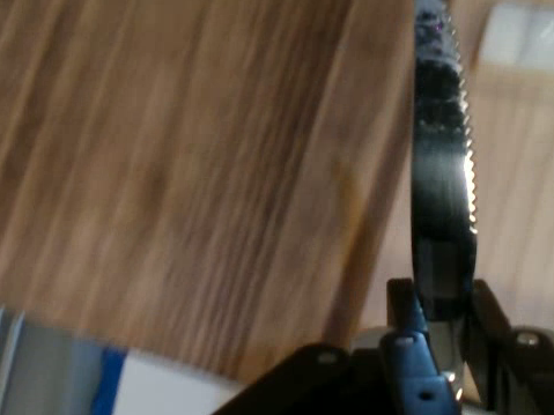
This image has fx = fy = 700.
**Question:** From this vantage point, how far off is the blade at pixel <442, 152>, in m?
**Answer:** 0.161 m

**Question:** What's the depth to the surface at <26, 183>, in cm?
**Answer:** 39.4 cm

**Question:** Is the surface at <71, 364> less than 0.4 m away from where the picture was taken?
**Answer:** no

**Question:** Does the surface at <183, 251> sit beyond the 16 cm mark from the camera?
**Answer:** yes

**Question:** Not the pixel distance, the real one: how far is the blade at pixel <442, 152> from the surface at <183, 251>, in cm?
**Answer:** 22.4 cm

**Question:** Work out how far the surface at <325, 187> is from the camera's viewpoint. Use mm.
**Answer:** 352 mm

